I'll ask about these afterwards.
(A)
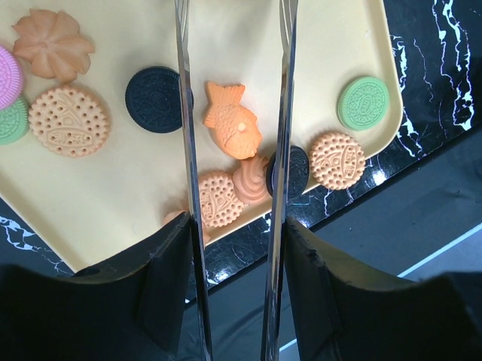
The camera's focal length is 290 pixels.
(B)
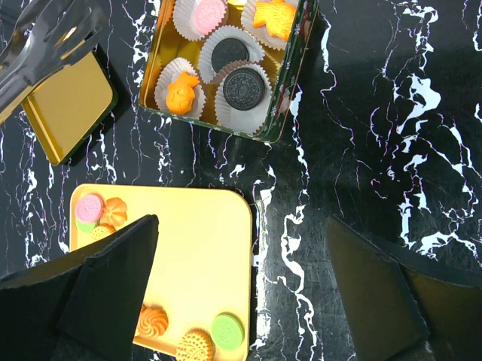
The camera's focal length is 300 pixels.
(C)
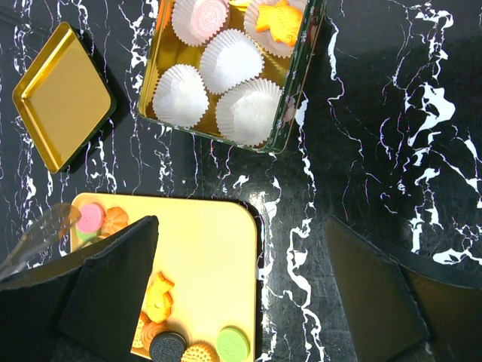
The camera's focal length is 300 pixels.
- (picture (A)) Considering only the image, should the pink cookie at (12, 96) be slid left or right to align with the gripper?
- Right
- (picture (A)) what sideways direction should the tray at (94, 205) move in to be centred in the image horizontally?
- Right
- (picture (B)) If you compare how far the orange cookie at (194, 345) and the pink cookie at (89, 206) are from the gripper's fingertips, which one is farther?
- The pink cookie
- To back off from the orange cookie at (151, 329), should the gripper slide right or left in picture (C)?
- Right
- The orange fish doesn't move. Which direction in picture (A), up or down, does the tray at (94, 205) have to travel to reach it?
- Up
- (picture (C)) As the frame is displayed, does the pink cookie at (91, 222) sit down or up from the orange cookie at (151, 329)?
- Up
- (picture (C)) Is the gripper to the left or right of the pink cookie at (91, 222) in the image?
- Right
